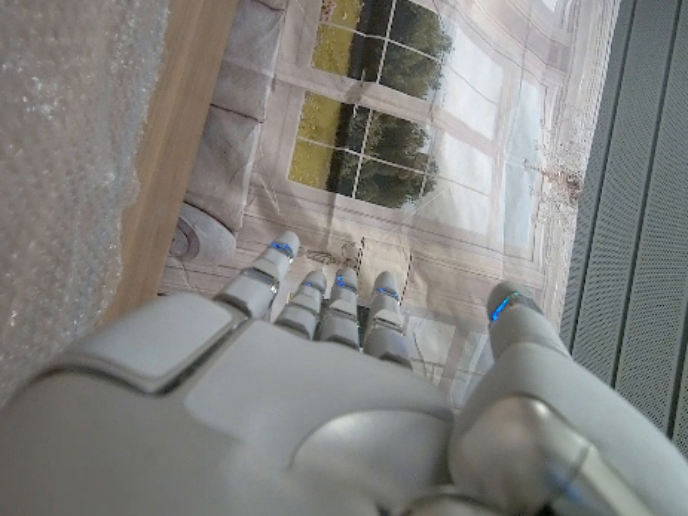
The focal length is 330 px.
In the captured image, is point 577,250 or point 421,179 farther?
point 577,250

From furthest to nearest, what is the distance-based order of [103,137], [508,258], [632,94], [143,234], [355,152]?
[632,94], [508,258], [355,152], [143,234], [103,137]

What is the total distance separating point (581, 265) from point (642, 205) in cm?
29.9

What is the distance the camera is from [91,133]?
23.7cm

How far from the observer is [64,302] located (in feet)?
0.840

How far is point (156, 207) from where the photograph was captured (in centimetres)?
43.4

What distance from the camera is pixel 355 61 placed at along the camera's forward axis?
23.93 inches

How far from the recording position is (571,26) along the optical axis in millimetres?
792

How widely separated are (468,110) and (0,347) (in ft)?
2.368

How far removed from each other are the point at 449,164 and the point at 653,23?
161.6cm

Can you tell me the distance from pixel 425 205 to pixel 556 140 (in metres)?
0.401

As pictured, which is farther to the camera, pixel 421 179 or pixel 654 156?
pixel 654 156

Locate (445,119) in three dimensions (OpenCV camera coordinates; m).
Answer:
(0.194, -0.242, 0.630)

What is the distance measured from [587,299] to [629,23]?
122.1cm

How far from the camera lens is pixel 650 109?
135.6 centimetres

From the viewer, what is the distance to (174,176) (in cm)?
47.7

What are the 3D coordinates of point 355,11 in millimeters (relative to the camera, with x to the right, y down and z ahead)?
(23, -406, 605)

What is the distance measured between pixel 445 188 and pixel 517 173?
0.204 m

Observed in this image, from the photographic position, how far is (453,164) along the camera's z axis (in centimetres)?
64.1

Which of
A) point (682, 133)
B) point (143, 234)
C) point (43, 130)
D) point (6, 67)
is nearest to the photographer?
point (6, 67)

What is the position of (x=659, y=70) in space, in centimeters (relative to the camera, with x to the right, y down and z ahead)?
(133.3, -72.9, 136.9)

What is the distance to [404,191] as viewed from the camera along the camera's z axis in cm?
63.6

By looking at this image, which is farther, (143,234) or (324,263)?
(324,263)
